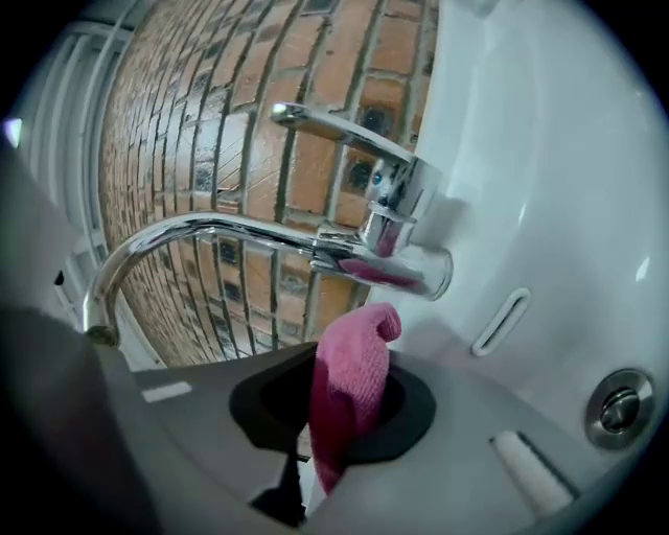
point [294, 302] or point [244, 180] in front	point [244, 180]
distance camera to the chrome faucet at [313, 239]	11 cm
